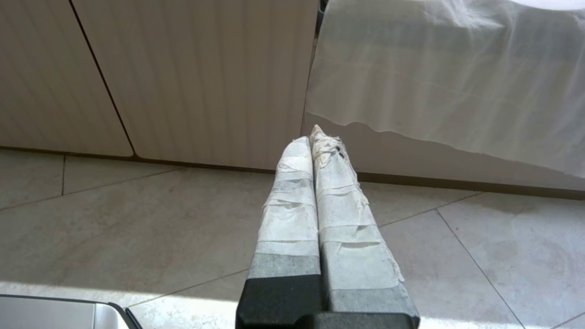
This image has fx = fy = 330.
- Pick the nearer of pixel column 101, row 28 and pixel column 544, row 101.
- Pixel column 101, row 28
- Identify whichever of pixel column 564, row 154 and the doors located at column 184, row 54 lies farther from the camera.
- Pixel column 564, row 154
- What depth does the camera see the cloth located at column 468, row 79 at?
- ~65.2 cm
- Estimate how far the cloth located at column 468, row 79 lies from the doors located at column 184, row 54 in the physical scene.
- ~55.3 cm
- depth from camera for pixel column 549, row 163
- ~80.2 cm
- How far does pixel column 233, row 108 lie from the point of view of this shot?
- ~72.8 cm
